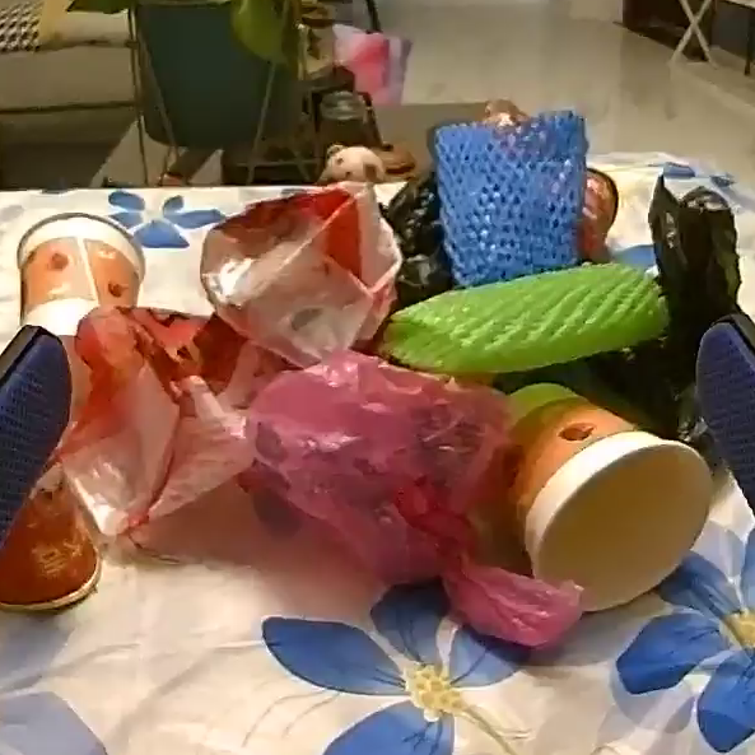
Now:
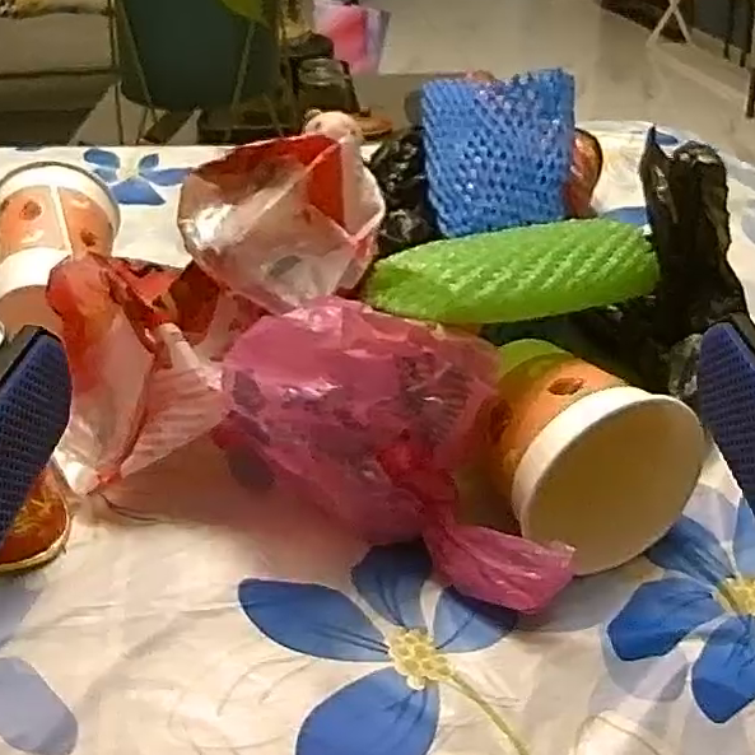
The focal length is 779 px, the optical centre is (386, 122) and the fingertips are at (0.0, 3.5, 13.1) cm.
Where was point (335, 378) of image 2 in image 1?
[353, 430]
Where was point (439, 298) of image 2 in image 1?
[453, 351]
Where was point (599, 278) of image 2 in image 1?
[609, 324]
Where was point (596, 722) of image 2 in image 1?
[604, 752]
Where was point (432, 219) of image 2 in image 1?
[448, 266]
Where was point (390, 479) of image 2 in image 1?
[407, 523]
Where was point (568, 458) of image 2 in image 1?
[579, 501]
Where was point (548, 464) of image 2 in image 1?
[559, 506]
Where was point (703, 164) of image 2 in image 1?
[711, 211]
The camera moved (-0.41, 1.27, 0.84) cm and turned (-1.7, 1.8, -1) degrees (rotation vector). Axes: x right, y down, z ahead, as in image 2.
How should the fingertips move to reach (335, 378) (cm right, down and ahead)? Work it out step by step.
In image 1: (353, 430)
Lens distortion: too large to triangulate
Depth by eye: about 23.1 cm
Right of the camera: about -1.6 cm
Down from the camera: about 7.9 cm
Offset = (right, down, depth) - fingertips = (-1.6, 7.9, 23.1) - (0.0, 3.5, 13.1) = (-1.6, 4.4, 10.0) cm
Between the fingers? no
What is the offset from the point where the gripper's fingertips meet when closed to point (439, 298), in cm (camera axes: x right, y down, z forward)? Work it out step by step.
In image 1: (453, 351)
Lens distortion: too large to triangulate
Depth by eye: about 27.3 cm
Right of the camera = (x - centre x) * depth / focal length = (439 - 386) * 27.3 / 779 = 1.9 cm
Down from the camera = (y - centre y) * depth / focal length = (298 - 122) * 27.3 / 779 = 6.2 cm
Offset = (right, down, depth) - fingertips = (1.9, 6.2, 27.3) - (0.0, 3.5, 13.1) = (1.9, 2.7, 14.2) cm
Between the fingers? no
